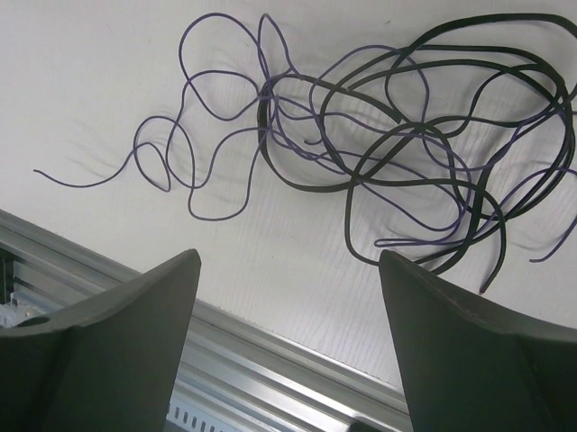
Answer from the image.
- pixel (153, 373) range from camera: 10.3 cm
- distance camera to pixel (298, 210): 27.5 cm
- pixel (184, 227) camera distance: 31.4 cm
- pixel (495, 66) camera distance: 20.2 cm
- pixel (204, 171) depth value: 29.3 cm
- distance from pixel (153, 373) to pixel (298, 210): 18.7 cm
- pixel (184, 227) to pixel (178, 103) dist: 10.5 cm
